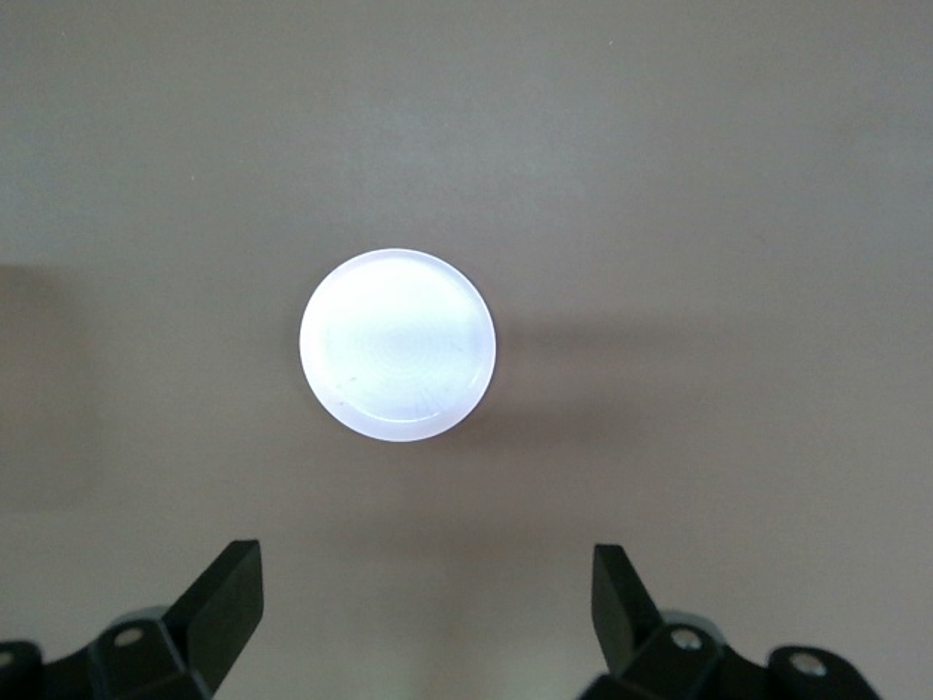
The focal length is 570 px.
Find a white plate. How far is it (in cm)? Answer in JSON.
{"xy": [397, 343], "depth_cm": 54.7}
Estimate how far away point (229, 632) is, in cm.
13.0
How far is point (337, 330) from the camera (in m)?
0.544
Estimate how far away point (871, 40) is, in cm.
48.7
